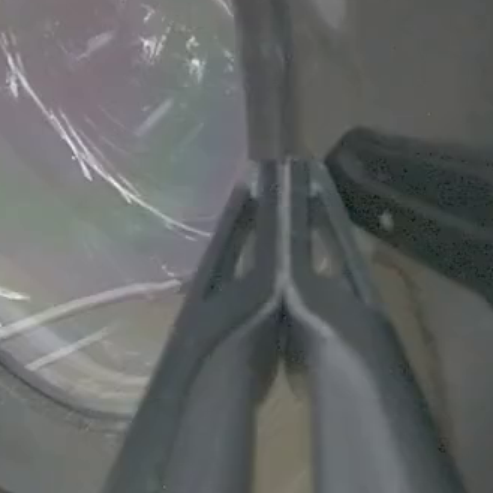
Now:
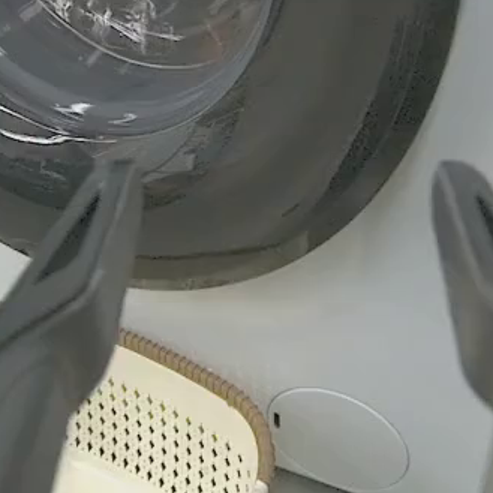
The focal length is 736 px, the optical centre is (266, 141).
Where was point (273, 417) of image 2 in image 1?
out of view
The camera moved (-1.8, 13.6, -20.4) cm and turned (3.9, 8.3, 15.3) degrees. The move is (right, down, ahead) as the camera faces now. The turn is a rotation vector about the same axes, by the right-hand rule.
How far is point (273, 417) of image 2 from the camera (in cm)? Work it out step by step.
Same point in image 1: out of view, so can't triangulate
Depth ≈ 57.2 cm
